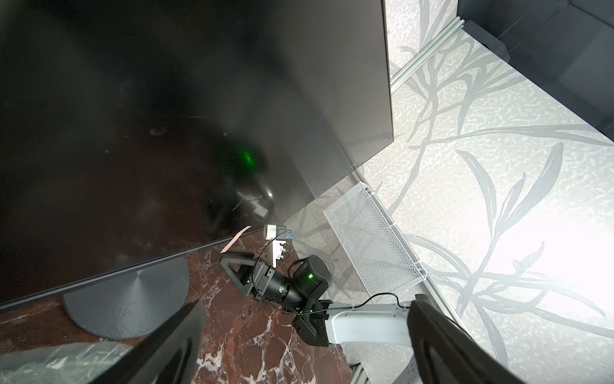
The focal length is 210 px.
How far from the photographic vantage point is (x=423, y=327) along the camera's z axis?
0.08 meters

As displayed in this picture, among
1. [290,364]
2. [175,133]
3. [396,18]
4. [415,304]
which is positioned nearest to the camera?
[415,304]

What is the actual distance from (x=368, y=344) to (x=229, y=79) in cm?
93.3

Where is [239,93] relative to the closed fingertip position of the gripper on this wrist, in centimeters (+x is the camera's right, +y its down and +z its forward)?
(-4.0, -10.5, 3.3)

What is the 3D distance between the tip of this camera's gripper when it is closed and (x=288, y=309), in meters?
0.44

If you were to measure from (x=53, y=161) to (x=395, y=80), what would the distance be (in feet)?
3.04

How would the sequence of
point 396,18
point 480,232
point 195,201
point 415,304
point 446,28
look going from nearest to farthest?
point 415,304 < point 195,201 < point 396,18 < point 480,232 < point 446,28

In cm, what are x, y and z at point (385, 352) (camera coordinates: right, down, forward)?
(28.2, 53.6, 76.1)

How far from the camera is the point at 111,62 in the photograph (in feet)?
0.27

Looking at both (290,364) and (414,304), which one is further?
(290,364)

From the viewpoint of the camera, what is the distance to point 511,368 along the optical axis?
601mm

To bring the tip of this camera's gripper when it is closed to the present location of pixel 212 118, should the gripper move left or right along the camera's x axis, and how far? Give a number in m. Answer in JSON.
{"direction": "left", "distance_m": 0.058}

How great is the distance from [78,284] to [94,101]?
22.2 centimetres

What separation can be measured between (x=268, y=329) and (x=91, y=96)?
629 millimetres

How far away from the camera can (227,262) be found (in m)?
0.41

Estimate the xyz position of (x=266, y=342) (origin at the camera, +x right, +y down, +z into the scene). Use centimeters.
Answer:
(-10.1, 36.7, 55.7)

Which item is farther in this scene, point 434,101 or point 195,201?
point 434,101

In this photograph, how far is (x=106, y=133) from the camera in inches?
4.10

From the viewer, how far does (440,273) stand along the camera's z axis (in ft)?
2.32

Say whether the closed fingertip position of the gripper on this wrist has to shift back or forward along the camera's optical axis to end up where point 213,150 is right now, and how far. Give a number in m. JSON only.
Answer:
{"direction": "forward", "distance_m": 0.064}

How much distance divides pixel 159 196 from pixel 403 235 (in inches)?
30.65

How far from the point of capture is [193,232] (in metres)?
0.28

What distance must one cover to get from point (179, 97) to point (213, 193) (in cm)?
12.1

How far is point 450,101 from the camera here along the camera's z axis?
2.455ft

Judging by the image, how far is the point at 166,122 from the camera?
11.7 cm

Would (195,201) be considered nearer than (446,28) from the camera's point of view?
Yes

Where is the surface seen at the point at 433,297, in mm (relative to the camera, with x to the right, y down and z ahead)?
(412, 320, 691)
